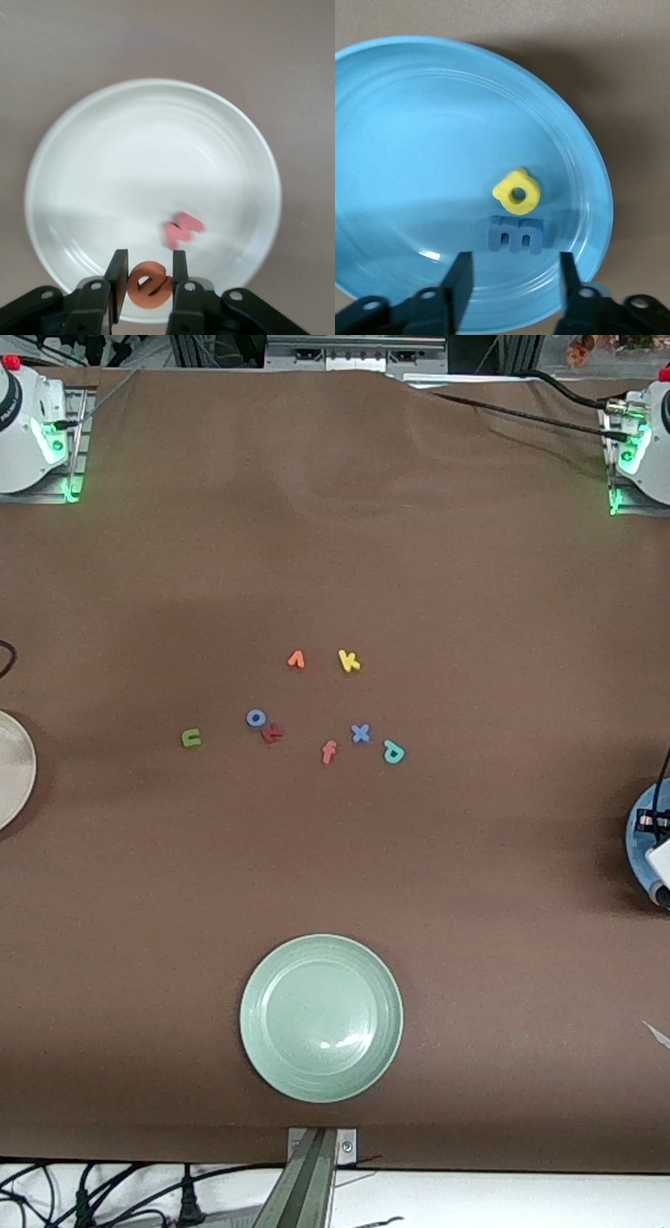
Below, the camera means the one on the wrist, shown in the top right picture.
To land the fingertips on the blue plate at <379, 161>, translate the gripper 8 centimeters left, 6 centimeters up and 2 centimeters forward.
